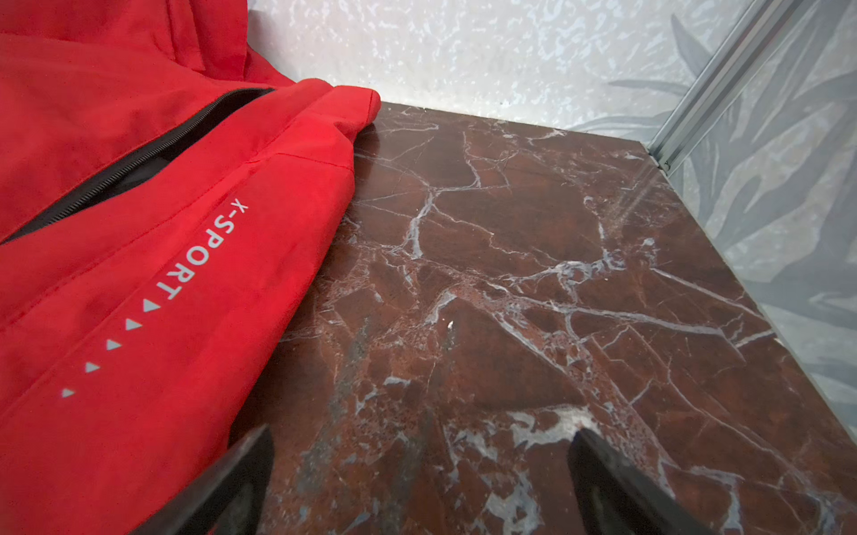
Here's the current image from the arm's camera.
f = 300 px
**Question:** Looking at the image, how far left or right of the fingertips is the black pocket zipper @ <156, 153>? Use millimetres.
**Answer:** Best guess: 159 millimetres left.

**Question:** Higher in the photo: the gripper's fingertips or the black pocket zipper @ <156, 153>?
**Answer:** In the photo, the black pocket zipper @ <156, 153> appears higher than the gripper's fingertips.

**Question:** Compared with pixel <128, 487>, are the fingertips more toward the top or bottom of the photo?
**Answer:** The fingertips are nearer the top of the photo than pixel <128, 487>.

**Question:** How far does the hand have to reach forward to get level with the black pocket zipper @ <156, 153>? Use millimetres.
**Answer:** 137 millimetres ahead.

